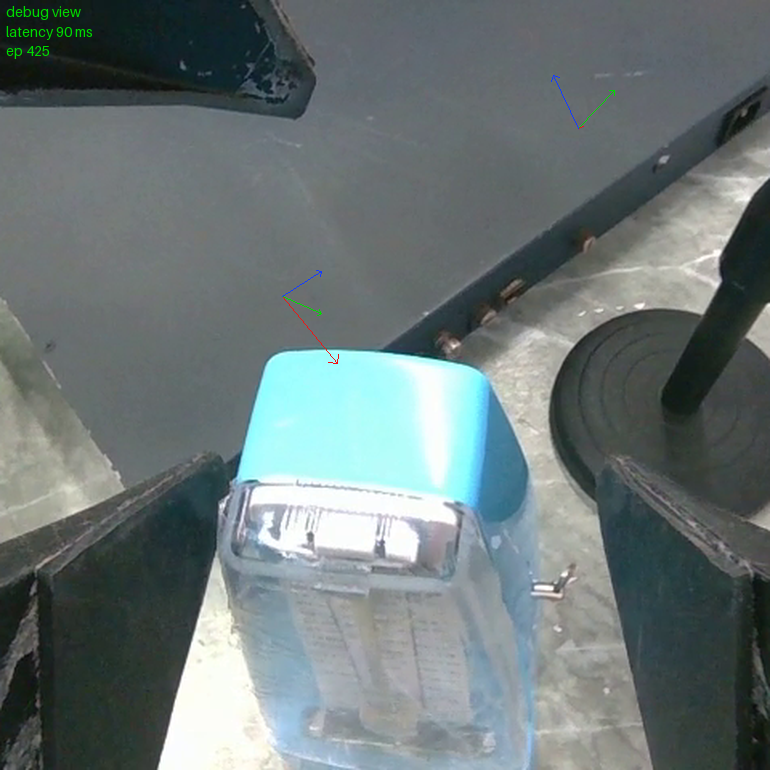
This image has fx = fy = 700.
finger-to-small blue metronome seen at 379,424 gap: 4.2cm
